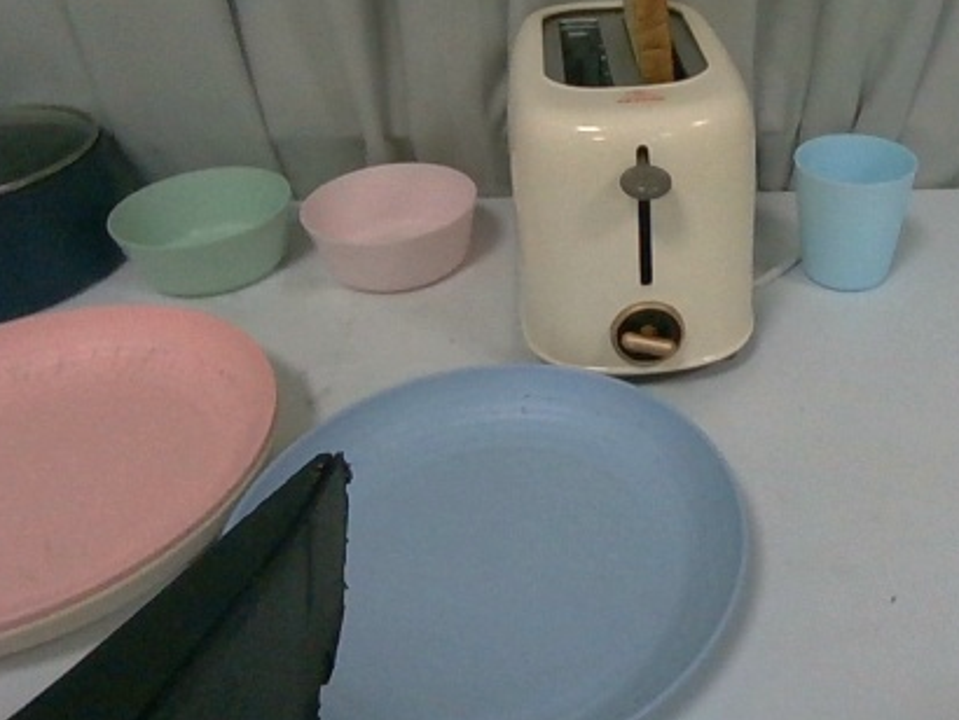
* **planar TCP move to the blue plate at pixel [508, 555]:** left 5.8 cm; down 25.9 cm
* **viewer distance to the blue plate at pixel [508, 555]:** 41.9 cm
